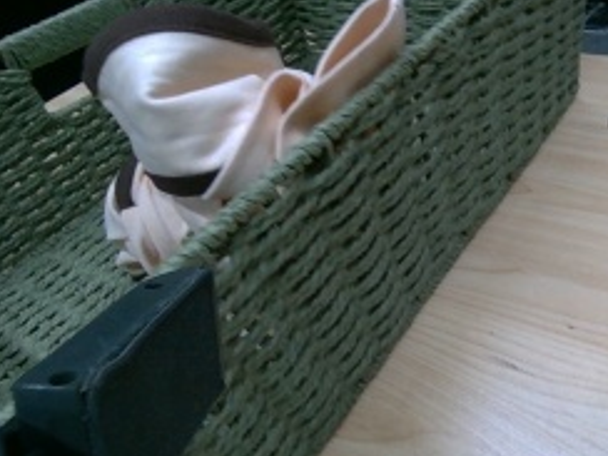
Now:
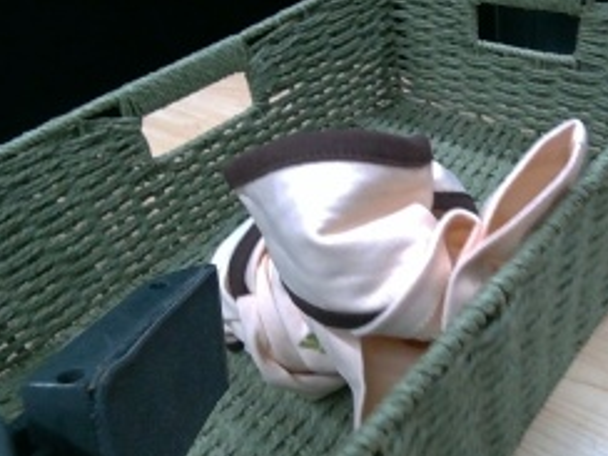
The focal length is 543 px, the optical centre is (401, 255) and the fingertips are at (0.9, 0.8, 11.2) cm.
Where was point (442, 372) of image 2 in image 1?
[267, 202]
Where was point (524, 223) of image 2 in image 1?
[345, 75]
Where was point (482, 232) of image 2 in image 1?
[309, 90]
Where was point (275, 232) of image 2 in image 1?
[120, 111]
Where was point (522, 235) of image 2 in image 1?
[347, 90]
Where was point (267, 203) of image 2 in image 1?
[111, 86]
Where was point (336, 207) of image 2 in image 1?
[165, 73]
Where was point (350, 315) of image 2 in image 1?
[194, 176]
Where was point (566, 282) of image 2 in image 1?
[422, 156]
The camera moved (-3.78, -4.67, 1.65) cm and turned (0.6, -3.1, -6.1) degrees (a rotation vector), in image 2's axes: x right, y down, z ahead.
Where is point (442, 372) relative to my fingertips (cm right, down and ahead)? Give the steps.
Same point in image 1: (267, 202)
Lens distortion: small
Corrected for the turn = (267, 202) rotated by (-0.6, 3.1, 6.1) degrees = (304, 196)
Disparity in y = 196 - 372 = -176 px
Pixels from centre = 196 - 255 = -59 px
Depth = (focal length · move down - pixels from centre · move ahead) / disparity = (543 · (-4.67) - (-59) · 1.65) / (-176) = (-2535.81 - (-97.35)) / (-176) = -2438.46 / (-176) = 13.9 cm
Right of the camera = (x - centre x) · depth / focal length = (442 - 401) · 13.9 / 543 = 1.0 cm
Down from the camera = (y - centre y) · depth / focal length = (372 - 255) · 13.9 / 543 = 3.0 cm
Offset = (right, down, depth) - fingertips = (1.0, 3.0, 13.9) - (0.9, 0.8, 11.2) = (0.1, 2.2, 2.7) cm
Between the fingers? no
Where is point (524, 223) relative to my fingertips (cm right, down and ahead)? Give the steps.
Same point in image 1: (345, 75)
Lens distortion: small
Corrected for the turn = (345, 75) rotated by (-0.6, 3.1, 6.1) degrees = (394, 78)
Disparity in y = 78 - 223 = -145 px
Pixels from centre = 78 - 255 = -177 px
Depth = (focal length · move down - pixels from centre · move ahead) / disparity = (543 · (-4.67) - (-177) · 1.65) / (-145) = (-2535.81 - (-292.05)) / (-145) = -2243.76 / (-145) = 15.5 cm
Right of the camera = (x - centre x) · depth / focal length = (524 - 401) · 15.5 / 543 = 3.5 cm
Down from the camera = (y - centre y) · depth / focal length = (223 - 255) · 15.5 / 543 = -0.9 cm
Offset = (right, down, depth) - fingertips = (3.5, -0.9, 15.5) - (0.9, 0.8, 11.2) = (2.6, -1.7, 4.3) cm
Between the fingers? no
